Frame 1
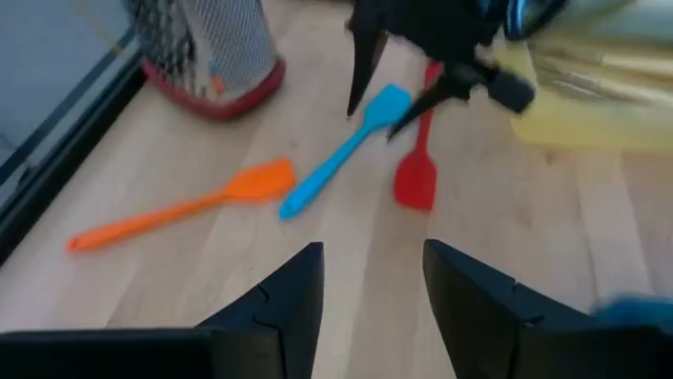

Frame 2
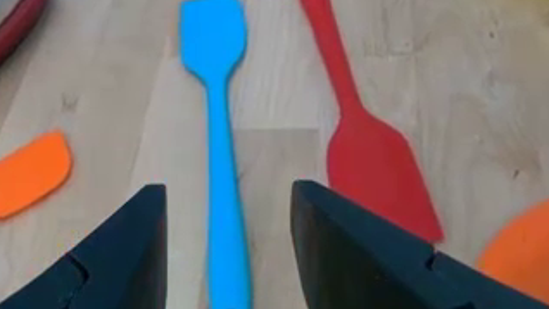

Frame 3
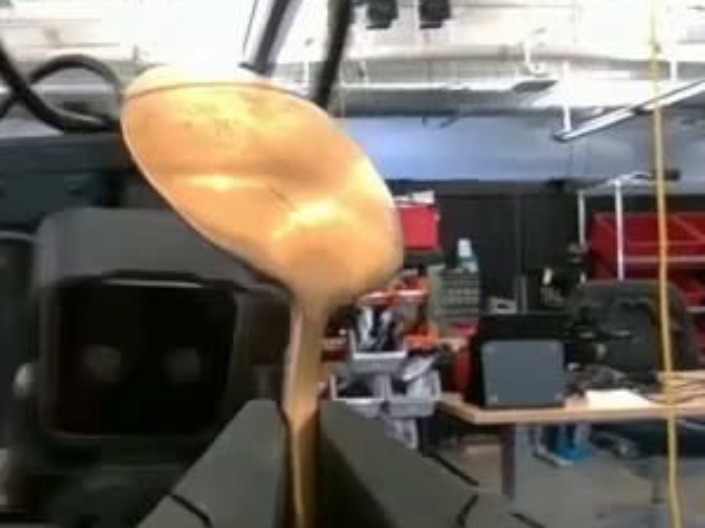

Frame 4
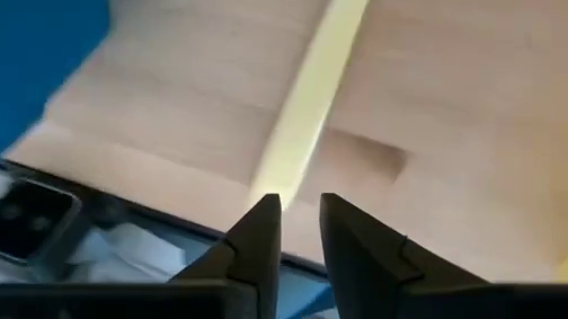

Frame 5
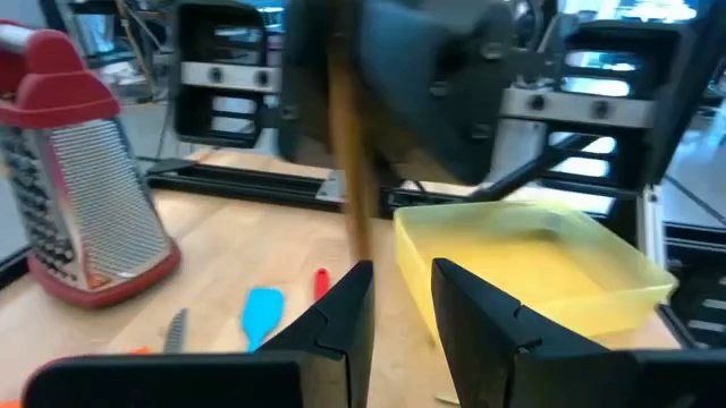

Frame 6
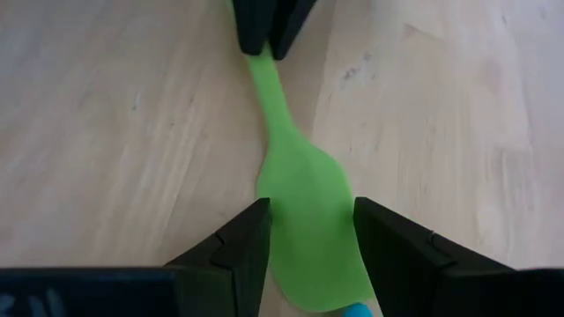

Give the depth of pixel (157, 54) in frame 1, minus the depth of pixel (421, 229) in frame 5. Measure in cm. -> -18.1cm
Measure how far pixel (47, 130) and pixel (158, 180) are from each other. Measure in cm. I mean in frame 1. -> approx. 158.0cm
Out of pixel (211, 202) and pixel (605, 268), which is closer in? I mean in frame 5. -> pixel (605, 268)
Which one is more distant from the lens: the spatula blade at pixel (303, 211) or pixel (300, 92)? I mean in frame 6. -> pixel (300, 92)
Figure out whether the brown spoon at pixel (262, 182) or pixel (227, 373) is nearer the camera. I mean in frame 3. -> the brown spoon at pixel (262, 182)
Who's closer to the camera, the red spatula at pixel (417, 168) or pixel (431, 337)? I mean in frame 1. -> pixel (431, 337)
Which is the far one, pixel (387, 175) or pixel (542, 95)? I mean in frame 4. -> pixel (387, 175)
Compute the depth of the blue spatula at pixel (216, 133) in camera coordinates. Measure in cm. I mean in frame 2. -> approx. 28.8cm
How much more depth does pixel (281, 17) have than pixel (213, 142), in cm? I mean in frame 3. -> approx. 329.6cm
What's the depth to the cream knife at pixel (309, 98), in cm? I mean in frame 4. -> approx. 12.2cm
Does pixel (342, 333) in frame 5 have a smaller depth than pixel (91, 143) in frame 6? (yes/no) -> yes
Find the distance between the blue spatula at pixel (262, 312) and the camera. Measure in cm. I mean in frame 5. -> approx. 38.4cm
